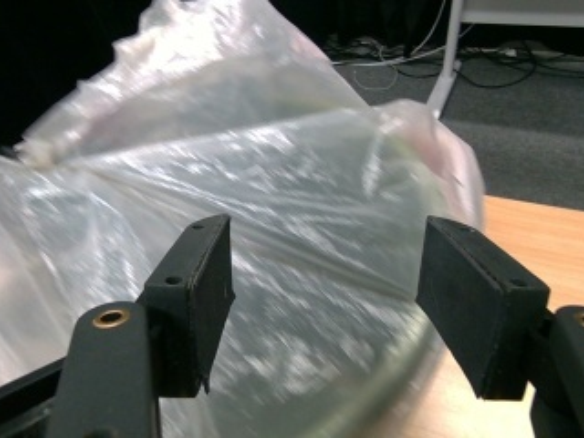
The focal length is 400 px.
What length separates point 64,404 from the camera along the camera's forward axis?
0.158ft

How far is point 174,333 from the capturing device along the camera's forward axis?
0.069 metres

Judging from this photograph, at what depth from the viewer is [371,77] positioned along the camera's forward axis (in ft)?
5.962

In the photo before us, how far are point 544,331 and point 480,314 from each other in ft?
0.034

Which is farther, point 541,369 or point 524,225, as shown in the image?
point 524,225

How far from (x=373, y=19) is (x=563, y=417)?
214.9 cm

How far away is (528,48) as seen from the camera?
5.752 feet

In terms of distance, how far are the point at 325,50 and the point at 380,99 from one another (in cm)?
55.4

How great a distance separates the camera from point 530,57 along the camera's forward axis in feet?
5.652

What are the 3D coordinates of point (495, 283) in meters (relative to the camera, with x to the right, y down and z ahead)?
(0.036, 0.011, 0.069)

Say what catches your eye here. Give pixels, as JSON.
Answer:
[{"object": "crumpled clear plastic bag", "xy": [300, 172]}]

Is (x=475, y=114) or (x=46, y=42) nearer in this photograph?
(x=46, y=42)

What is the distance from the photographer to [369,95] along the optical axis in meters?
1.721

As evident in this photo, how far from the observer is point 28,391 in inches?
2.44

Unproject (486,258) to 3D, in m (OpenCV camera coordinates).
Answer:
(0.037, 0.008, 0.076)

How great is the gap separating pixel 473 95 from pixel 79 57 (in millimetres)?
1431

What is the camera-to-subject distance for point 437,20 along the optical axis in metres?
1.710

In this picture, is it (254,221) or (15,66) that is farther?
(15,66)
